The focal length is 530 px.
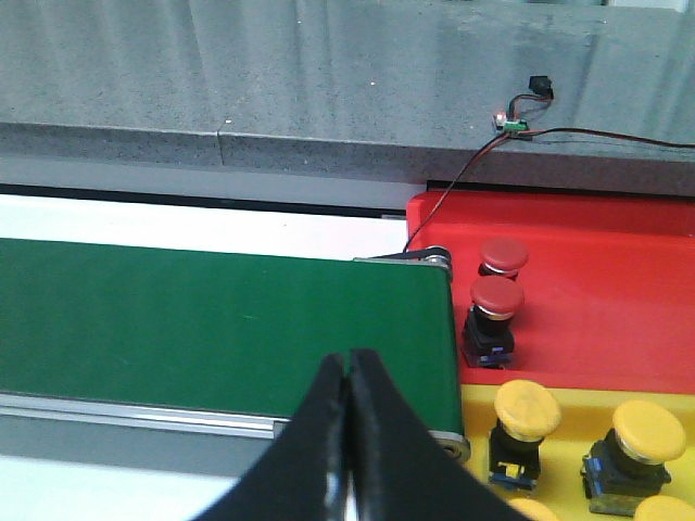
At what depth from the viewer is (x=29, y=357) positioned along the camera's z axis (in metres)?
0.347

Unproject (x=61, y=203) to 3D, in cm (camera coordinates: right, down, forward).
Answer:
(-32.5, -5.1, 62.0)

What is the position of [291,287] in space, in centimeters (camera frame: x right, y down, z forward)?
(-4.0, 3.0, 40.3)

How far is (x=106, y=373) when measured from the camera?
13.28 inches

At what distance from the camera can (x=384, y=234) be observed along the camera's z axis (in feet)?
1.885

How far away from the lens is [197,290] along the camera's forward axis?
1.307 feet

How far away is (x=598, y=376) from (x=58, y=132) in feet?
1.839

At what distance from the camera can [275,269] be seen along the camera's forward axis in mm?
418

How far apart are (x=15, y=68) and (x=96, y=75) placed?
0.377 ft

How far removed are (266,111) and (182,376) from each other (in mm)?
345

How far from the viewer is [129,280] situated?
406 mm

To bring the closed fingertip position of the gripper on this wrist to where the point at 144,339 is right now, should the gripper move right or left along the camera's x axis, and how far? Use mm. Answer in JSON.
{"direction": "left", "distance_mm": 136}

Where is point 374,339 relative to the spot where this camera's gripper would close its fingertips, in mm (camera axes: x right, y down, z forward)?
(17, 30, 247)

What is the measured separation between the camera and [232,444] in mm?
378

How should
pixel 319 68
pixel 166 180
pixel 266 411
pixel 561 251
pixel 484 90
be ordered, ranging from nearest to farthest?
pixel 266 411
pixel 561 251
pixel 166 180
pixel 484 90
pixel 319 68

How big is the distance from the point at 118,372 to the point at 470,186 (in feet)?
1.269

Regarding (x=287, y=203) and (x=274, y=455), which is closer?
(x=274, y=455)

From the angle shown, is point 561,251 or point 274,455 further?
point 561,251

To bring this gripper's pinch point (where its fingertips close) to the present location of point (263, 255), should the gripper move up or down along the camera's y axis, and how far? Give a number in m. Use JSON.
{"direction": "up", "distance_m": 0.026}

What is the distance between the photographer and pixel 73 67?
691mm

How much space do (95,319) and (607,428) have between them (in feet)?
1.193

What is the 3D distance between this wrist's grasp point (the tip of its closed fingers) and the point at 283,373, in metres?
0.231

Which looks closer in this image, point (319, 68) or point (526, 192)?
point (526, 192)

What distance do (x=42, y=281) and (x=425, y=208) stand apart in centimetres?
35.6

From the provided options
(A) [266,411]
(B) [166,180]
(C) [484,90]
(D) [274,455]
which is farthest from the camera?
(C) [484,90]

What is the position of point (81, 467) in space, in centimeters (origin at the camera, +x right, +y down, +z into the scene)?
(-17.6, 14.7, 36.3)

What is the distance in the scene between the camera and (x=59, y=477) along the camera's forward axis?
1.171ft
